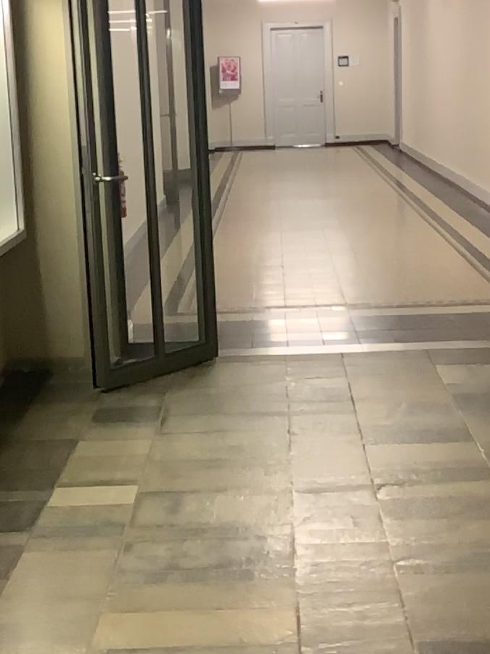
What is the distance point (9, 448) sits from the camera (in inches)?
192

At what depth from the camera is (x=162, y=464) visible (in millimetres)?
4607

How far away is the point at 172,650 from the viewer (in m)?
3.19

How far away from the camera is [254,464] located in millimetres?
4561

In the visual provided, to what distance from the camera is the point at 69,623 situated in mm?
3359
